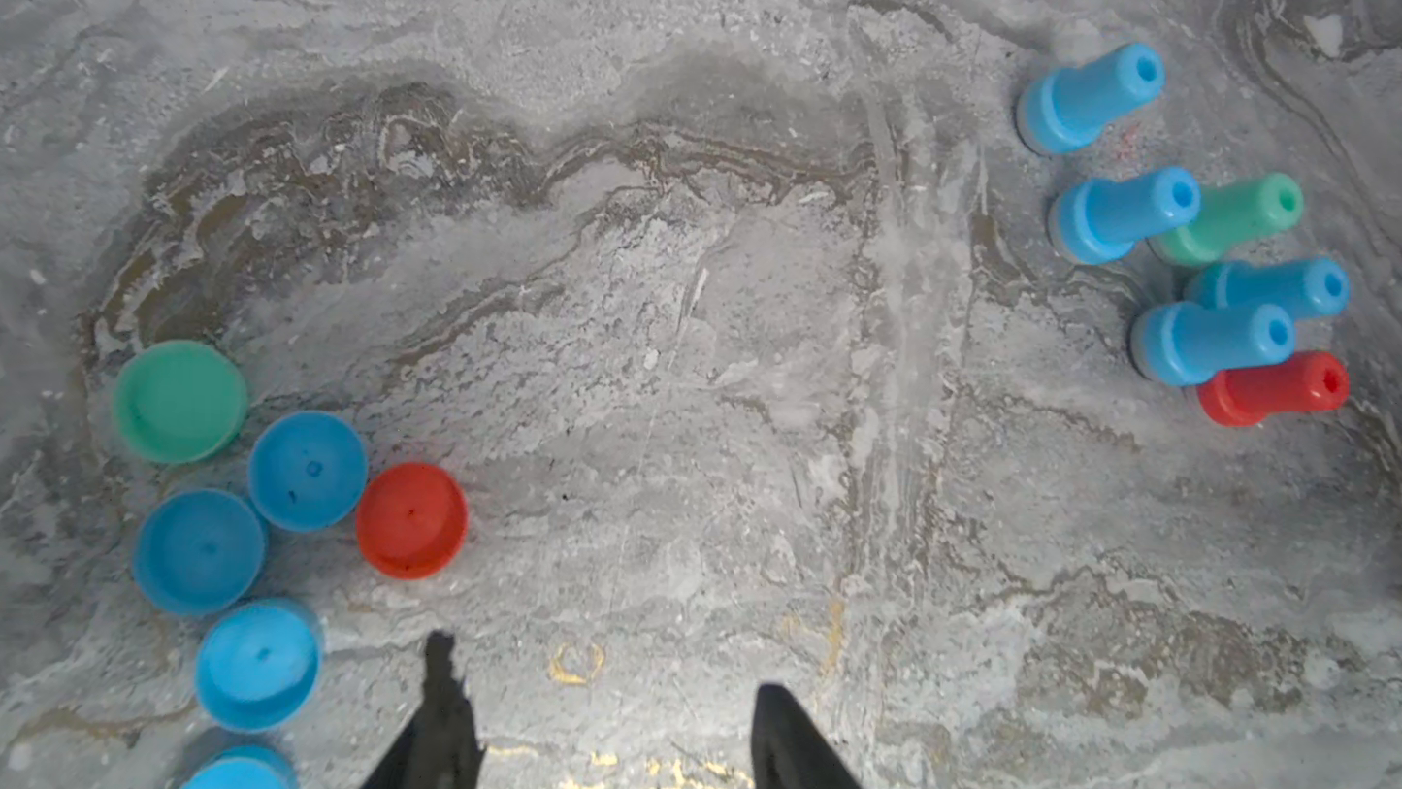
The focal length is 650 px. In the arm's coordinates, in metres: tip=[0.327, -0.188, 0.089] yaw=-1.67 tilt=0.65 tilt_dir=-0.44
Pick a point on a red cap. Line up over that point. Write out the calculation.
Red cap: pixel (1302, 385)
Going straight down, the gripper lands at: (539, 603)
Error right in the image ≈ 0.229 m
Error up in the image ≈ 0.055 m
Image right, in the arm's axes = (cos(yaw), sin(yaw)) = (cos(-1.67), sin(-1.67)) = (-0.099, -0.995)
Image up, in the arm's axes = (-sin(yaw), cos(yaw)) = (0.995, -0.099)
Move = error right × image right + error up × image up = 0.229 × (-0.099, -0.995) + 0.055 × (0.995, -0.099) = (0.032, -0.233) m
New position = tip + move = (0.327, -0.188) + (0.032, -0.233) = (0.359, -0.421) m
Length of the move = √(0.032² + (-0.233)²) = 0.235 m
Already lined up (within 0.02 m)? 0.235 ≥ 0.02, so no
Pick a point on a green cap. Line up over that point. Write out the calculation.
Green cap: pixel (1251, 208)
Going straight down, the gripper lands at: (539, 603)
Error right in the image ≈ 0.214 m
Error up in the image ≈ 0.107 m
Image right, in the arm's axes = (cos(yaw), sin(yaw)) = (cos(-1.67), sin(-1.67)) = (-0.099, -0.995)
Image up, in the arm's axes = (-sin(yaw), cos(yaw)) = (0.995, -0.099)
Move = error right × image right + error up × image up = 0.214 × (-0.099, -0.995) + 0.107 × (0.995, -0.099) = (0.085, -0.224) m
New position = tip + move = (0.327, -0.188) + (0.085, -0.224) = (0.412, -0.412) m
Length of the move = √(0.085² + (-0.224)²) = 0.240 m
Already lined up (within 0.02 m)? 0.240 ≥ 0.02, so no
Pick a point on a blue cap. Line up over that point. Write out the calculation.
Blue cap: pixel (203, 531)
Going straight down, the gripper lands at: (539, 603)
Error right in the image ≈ -0.078 m
Error up in the image ≈ 0.019 m
Image right, in the arm's axes = (cos(yaw), sin(yaw)) = (cos(-1.67), sin(-1.67)) = (-0.099, -0.995)
Image up, in the arm's axes = (-sin(yaw), cos(yaw)) = (0.995, -0.099)
Move = error right × image right + error up × image up = -0.078 × (-0.099, -0.995) + 0.019 × (0.995, -0.099) = (0.027, 0.076) m
New position = tip + move = (0.327, -0.188) + (0.027, 0.076) = (0.354, -0.112) m
Length of the move = √(0.027² + 0.076²) = 0.081 m
Already lined up (within 0.02 m)? 0.081 ≥ 0.02, so no
